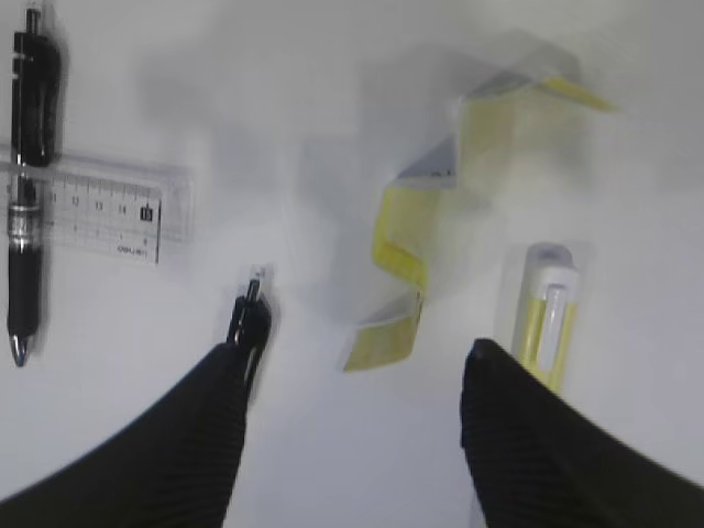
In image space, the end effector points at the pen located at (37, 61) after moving up.
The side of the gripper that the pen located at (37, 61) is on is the left.
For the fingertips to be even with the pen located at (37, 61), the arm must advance 12.0 centimetres.
